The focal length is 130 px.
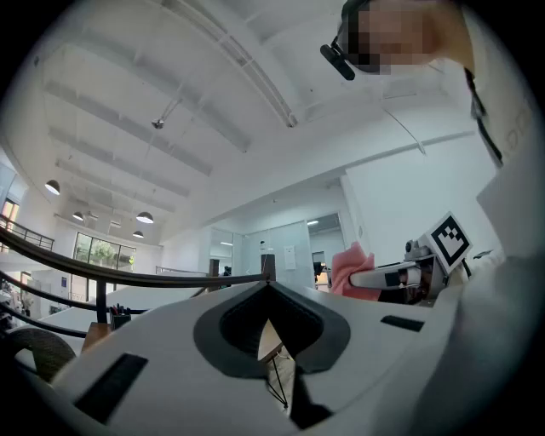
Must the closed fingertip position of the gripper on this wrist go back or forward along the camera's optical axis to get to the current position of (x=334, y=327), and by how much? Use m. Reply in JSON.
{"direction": "back", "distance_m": 0.065}

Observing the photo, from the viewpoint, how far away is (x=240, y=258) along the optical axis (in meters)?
4.868

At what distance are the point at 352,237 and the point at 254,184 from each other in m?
2.779

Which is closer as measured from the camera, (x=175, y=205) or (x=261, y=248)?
(x=261, y=248)

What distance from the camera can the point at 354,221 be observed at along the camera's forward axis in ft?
7.927

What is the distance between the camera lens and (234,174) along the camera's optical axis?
2.867m

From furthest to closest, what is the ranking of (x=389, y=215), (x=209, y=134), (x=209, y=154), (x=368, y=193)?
(x=209, y=154)
(x=209, y=134)
(x=368, y=193)
(x=389, y=215)

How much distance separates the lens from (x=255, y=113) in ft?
7.198

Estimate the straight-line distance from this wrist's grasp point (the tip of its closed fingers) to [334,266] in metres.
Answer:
0.145

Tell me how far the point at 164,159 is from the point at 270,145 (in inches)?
121.49

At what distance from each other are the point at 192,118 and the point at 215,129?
640mm

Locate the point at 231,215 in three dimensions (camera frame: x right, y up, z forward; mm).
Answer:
(-932, 61, 2816)

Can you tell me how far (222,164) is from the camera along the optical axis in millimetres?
3384

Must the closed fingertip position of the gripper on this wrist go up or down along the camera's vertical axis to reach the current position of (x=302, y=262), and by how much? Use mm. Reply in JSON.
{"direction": "down", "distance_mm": 1237}

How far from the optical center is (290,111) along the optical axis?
1.962 meters

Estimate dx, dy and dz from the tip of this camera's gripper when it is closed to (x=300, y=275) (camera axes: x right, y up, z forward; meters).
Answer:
(0.791, -1.602, 3.405)

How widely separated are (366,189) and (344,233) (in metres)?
2.184

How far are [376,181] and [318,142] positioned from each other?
1091 mm

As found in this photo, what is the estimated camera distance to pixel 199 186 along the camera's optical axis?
155.16 inches

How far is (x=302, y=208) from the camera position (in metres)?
4.091

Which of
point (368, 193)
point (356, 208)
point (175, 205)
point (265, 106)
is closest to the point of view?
point (368, 193)

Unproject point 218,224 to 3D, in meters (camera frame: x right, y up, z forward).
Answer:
(-1.904, -0.204, 4.321)

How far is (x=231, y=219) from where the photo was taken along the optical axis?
483.5 centimetres

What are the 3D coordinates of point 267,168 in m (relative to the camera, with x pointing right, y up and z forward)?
(-0.089, 0.933, 2.281)

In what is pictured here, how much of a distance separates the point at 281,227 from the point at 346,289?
13.599 ft

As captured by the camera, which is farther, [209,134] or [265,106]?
[209,134]

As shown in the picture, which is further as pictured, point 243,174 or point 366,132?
point 243,174
